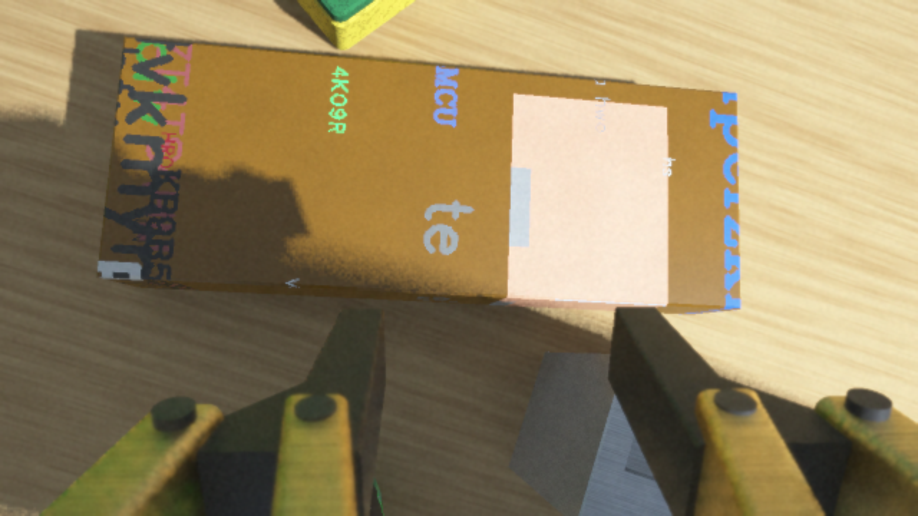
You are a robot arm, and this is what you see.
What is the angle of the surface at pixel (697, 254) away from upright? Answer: About 90 deg
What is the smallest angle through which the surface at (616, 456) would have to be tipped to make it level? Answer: About 0 deg
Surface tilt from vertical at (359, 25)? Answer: About 1 deg
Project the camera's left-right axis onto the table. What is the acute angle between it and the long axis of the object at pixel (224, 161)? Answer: About 2 deg
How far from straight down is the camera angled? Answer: About 10 deg
